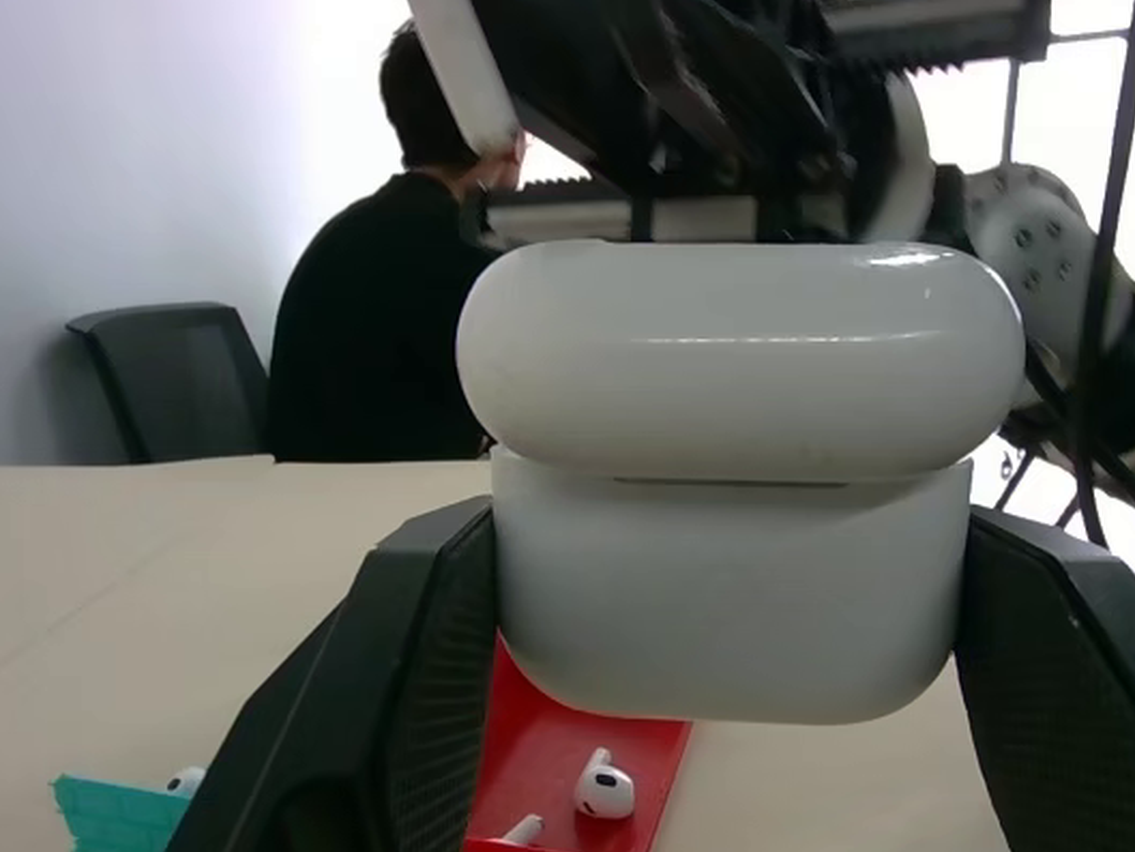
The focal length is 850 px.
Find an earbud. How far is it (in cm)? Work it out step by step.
Location: (606, 792)
Edges: (578, 784), (631, 784)
Apparent size = 631 - 578 = 53 px
Real size ≈ 1.7 cm
Distance = focal length * real size / apparent size = 850 * 1.7 / 53 = 27.3 cm
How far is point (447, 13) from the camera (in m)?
0.100
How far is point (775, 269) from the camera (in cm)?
8.0
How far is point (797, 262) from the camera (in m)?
0.081
